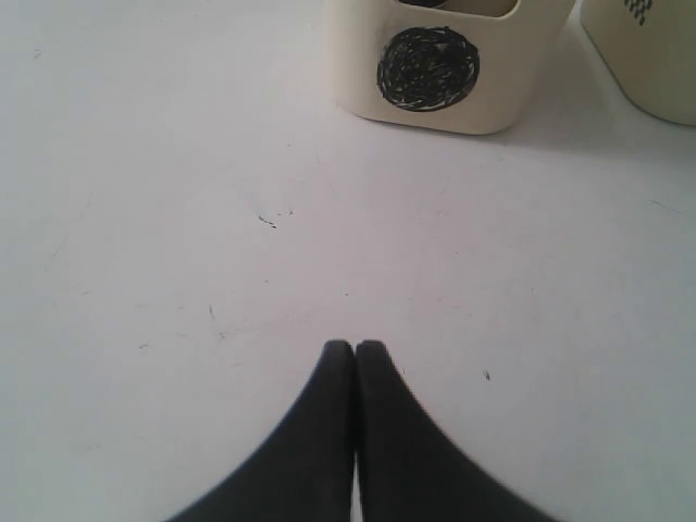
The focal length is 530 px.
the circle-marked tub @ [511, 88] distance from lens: 282 mm
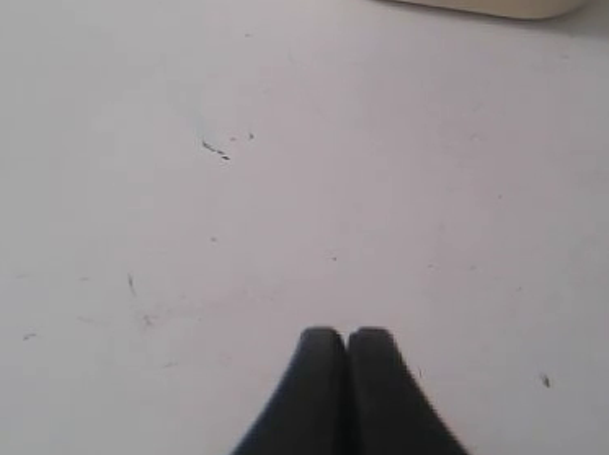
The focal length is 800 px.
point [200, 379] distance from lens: 218 mm
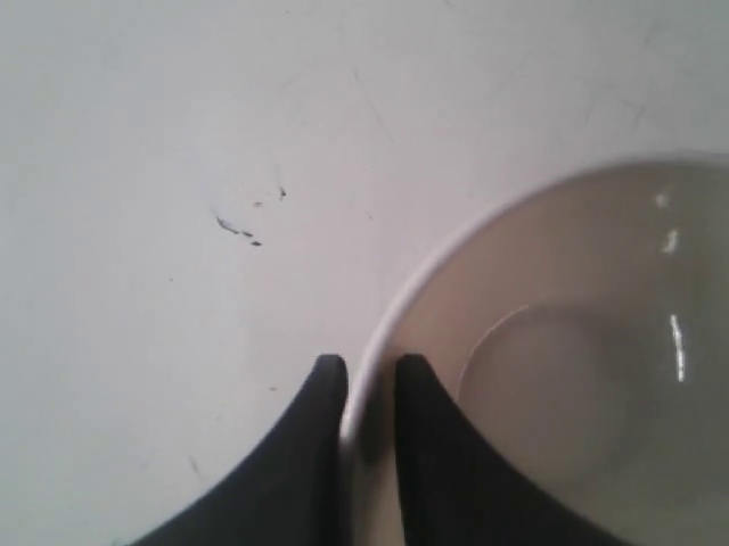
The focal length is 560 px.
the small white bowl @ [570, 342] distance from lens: 141 mm
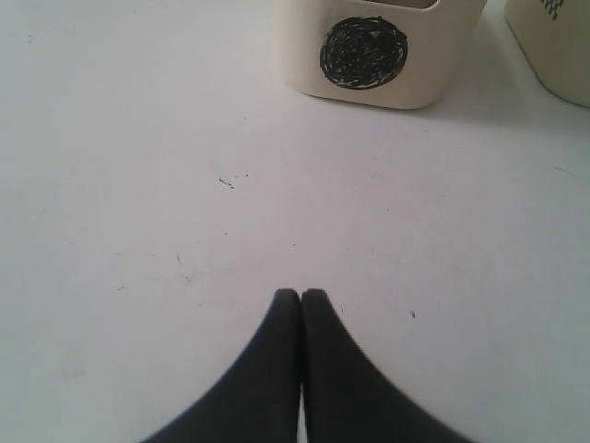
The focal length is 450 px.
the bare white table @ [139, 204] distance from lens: 288 mm
